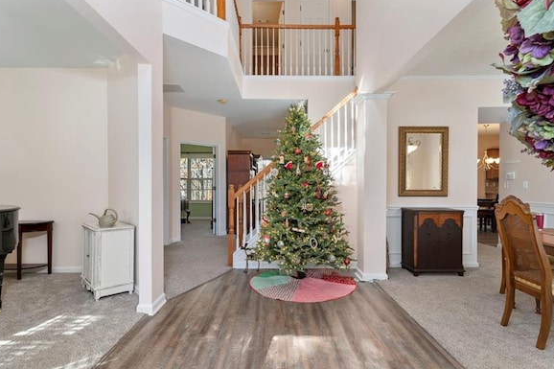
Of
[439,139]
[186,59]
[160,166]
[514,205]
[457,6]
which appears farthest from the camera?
[439,139]

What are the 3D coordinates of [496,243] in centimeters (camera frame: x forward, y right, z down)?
(589, 438, 119)

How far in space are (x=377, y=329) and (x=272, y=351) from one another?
94 cm

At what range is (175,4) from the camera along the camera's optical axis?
3181 millimetres

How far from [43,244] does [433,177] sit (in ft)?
18.2

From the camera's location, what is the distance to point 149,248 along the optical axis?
276cm

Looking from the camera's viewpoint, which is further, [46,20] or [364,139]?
[364,139]

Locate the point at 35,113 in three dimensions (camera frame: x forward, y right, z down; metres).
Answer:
(3.88, -3.15, -0.92)

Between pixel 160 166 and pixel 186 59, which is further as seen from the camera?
pixel 186 59

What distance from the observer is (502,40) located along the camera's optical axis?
3.07m

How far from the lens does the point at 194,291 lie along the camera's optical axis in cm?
328

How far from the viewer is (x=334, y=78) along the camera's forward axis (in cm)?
532

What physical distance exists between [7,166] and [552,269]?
618cm

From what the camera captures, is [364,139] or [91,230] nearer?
[91,230]

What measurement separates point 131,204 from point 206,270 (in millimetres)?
1395

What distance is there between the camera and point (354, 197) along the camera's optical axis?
4.12 m

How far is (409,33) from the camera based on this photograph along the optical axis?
2525 mm

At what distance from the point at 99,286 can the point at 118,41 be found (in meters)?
2.32

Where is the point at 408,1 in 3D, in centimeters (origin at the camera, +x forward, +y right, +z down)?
(255, 112, -156)

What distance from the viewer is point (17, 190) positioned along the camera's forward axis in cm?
387

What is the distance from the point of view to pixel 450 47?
332cm

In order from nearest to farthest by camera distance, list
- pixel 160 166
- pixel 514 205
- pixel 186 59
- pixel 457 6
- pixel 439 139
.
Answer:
pixel 457 6
pixel 514 205
pixel 160 166
pixel 186 59
pixel 439 139

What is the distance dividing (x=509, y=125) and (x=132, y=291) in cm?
353
